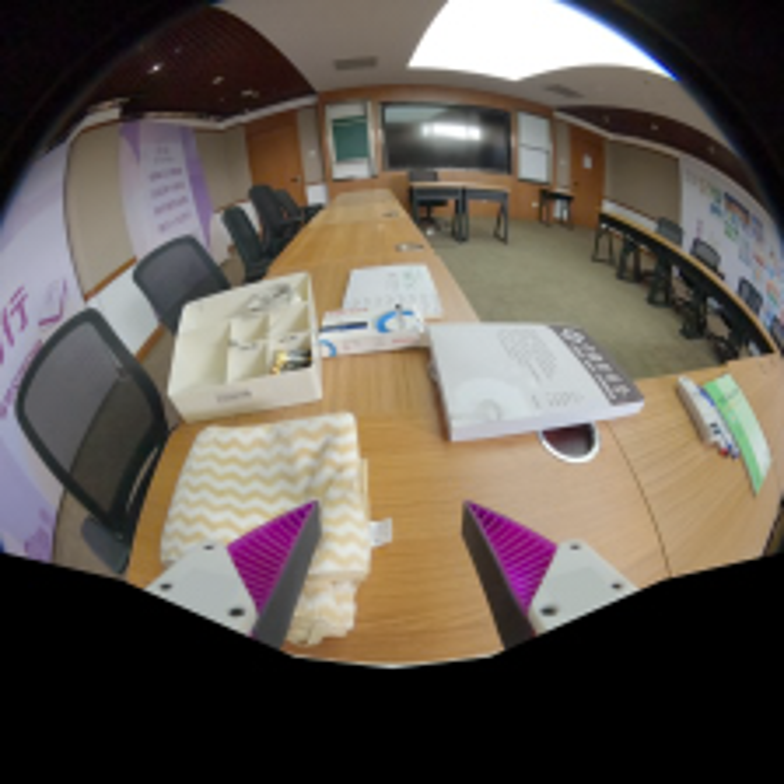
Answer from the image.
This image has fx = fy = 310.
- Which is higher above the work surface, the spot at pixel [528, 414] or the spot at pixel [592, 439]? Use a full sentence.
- The one that's higher is the spot at pixel [528, 414].
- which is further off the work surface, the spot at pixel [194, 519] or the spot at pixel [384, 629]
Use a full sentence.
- The one that's higher is the spot at pixel [194, 519].
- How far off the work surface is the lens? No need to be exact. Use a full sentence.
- The camera is 0.26 meters above the work surface.
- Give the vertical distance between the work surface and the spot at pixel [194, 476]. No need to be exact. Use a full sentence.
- Relative to the work surface, the height of the spot at pixel [194, 476] is 0.07 meters.
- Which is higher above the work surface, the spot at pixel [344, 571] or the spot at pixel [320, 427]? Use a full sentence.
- Of the spot at pixel [344, 571] and the spot at pixel [320, 427], the spot at pixel [320, 427] is higher.
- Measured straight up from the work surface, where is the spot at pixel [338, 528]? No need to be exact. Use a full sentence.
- Measured up from the work surface, the spot at pixel [338, 528] is at 0.05 meters.
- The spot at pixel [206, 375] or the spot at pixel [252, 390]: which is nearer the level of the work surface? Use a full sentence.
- Of the spot at pixel [206, 375] and the spot at pixel [252, 390], the spot at pixel [206, 375] is lower.
